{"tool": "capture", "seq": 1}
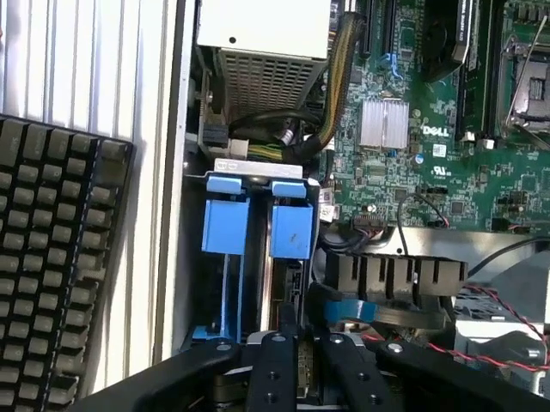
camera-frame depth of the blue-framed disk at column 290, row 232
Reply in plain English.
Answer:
Along the camera's viewing axis, the blue-framed disk at column 290, row 232 is 17.3 cm out.
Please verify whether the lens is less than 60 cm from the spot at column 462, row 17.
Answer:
yes
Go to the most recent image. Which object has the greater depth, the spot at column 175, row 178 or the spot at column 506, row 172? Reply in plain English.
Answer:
Of the spot at column 175, row 178 and the spot at column 506, row 172, the one sitting further away is the spot at column 506, row 172.
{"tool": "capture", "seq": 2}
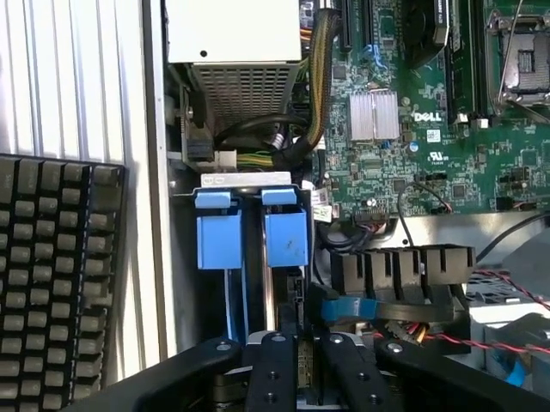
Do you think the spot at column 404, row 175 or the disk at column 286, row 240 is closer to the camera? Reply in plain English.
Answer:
For the spot at column 404, row 175 versus the disk at column 286, row 240, closer to the camera is the disk at column 286, row 240.
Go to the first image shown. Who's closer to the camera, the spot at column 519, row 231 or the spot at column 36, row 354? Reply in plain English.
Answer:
For the spot at column 519, row 231 versus the spot at column 36, row 354, closer to the camera is the spot at column 36, row 354.
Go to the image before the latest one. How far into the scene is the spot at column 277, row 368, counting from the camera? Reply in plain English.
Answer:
Along the camera's viewing axis, the spot at column 277, row 368 is 8.9 cm out.
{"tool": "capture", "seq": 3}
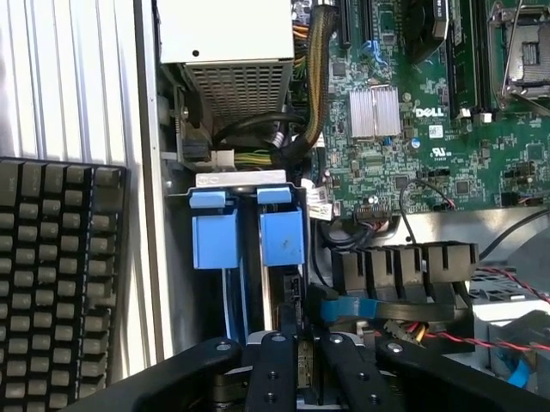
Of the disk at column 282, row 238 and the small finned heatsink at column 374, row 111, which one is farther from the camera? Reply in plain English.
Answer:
Of the pair the small finned heatsink at column 374, row 111 and the disk at column 282, row 238, the one farther out is the small finned heatsink.
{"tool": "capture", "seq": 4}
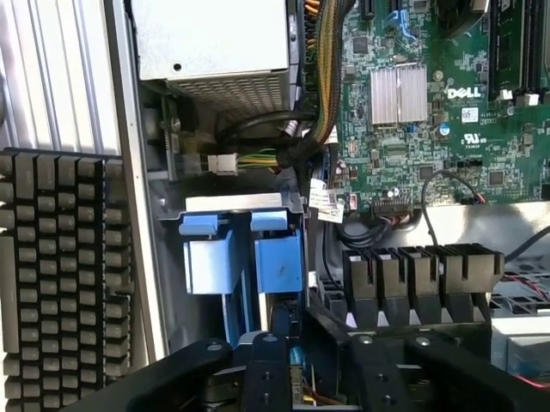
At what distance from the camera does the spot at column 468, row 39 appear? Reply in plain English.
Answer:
In this image, the depth of the spot at column 468, row 39 is roughly 26.8 cm.
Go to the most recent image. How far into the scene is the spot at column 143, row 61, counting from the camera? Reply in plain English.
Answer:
In camera coordinates, the spot at column 143, row 61 has a depth of 14.0 cm.
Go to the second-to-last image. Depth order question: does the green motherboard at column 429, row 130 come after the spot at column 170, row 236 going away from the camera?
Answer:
yes
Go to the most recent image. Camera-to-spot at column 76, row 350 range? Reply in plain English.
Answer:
The z-distance from the camera to the spot at column 76, row 350 is 31.3 cm.
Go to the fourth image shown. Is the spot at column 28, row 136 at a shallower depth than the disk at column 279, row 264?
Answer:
no
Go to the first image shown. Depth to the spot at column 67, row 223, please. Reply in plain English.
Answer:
The spot at column 67, row 223 appears at a camera distance of 28.8 cm.
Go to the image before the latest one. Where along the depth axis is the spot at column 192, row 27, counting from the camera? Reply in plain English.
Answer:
The distance from the camera to the spot at column 192, row 27 is 15.7 cm.
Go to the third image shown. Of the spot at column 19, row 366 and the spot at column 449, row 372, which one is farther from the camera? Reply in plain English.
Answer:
Looking at the spot at column 449, row 372 and the spot at column 19, row 366, the one further back is the spot at column 19, row 366.
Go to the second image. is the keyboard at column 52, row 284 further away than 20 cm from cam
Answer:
yes
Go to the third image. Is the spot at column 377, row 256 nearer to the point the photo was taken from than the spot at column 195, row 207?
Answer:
no
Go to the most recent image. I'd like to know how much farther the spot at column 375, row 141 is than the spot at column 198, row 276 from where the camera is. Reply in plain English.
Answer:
From the camera, the spot at column 375, row 141 is more distant than the spot at column 198, row 276 by 12.2 cm.
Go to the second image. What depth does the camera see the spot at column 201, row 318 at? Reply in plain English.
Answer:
The z-distance from the camera to the spot at column 201, row 318 is 22.8 cm.
